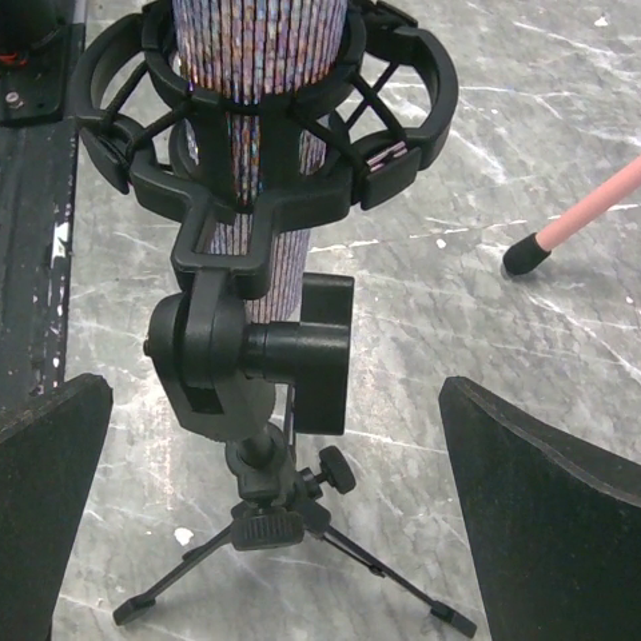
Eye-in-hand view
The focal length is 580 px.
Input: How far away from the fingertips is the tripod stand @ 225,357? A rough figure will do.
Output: About 0.05 m.
